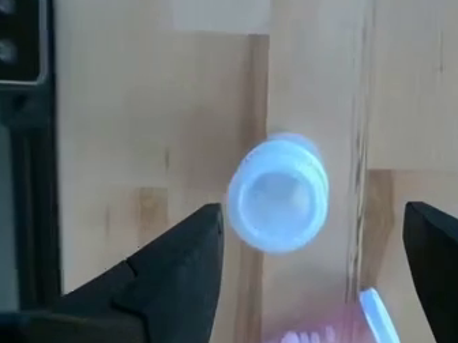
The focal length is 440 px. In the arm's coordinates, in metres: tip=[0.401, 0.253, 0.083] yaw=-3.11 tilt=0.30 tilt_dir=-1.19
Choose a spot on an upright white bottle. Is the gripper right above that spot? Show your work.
Upright white bottle: pixel (277, 193)
Going straight down, the gripper lands at: (321, 202)
Error right in the picture ≈ -0.013 m
Error up in the picture ≈ 0.002 m
Picture right, in the arm's axes = (cos(yaw), sin(yaw)) = (cos(-3.11), sin(-3.11)) = (-1.000, -0.032)
Picture up, in the arm's axes = (-sin(yaw), cos(yaw)) = (0.032, -1.000)
Move = error right * picture right + error up * picture up = -0.013 * (-1.000, -0.032) + 0.002 * (0.032, -1.000) = (0.013, -0.002) m
New position = tip + move = (0.401, 0.253) + (0.013, -0.002) = (0.414, 0.251) m
Distance to move = sqrt(0.013^2 + (-0.002)^2) = 0.013 m
Lined up (within 0.02 m)? 0.013 < 0.02, so yes
